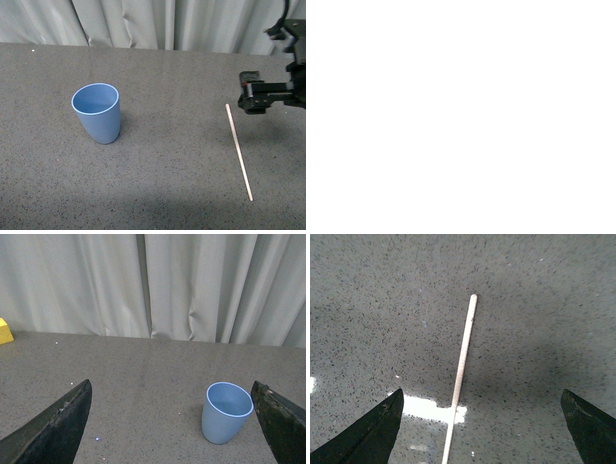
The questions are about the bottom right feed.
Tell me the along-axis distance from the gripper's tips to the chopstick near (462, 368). 0.090 meters
